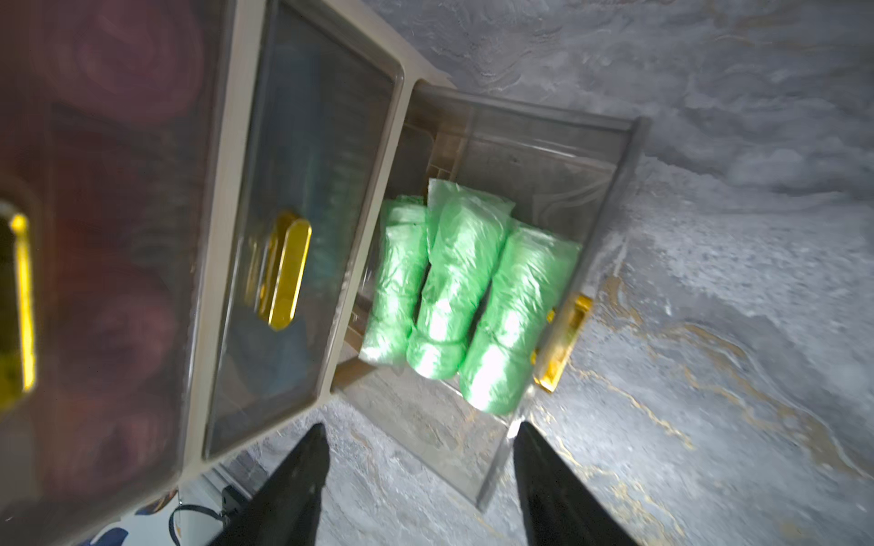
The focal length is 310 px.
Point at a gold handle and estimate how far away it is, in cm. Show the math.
Pixel: (292, 230)
Endpoints: (271, 326), (294, 214)
Span in pixels = sqrt((294 - 271)^2 + (326 - 214)^2) = 114 px
True span ≈ 4.7 cm
Distance from the camera = focal length * true span / span in pixels = 310 * 4.7 / 114 = 12.8 cm
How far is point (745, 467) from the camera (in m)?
0.15
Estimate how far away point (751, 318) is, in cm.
14.8
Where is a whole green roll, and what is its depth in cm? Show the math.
Pixel: (538, 258)
Endpoints: (481, 410), (548, 233)
Span in pixels = sqrt((548 - 481)^2 + (410 - 233)^2) = 189 px
True span ≈ 10.2 cm
Distance from the camera = focal length * true span / span in pixels = 310 * 10.2 / 189 = 16.7 cm
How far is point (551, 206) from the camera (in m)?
0.19
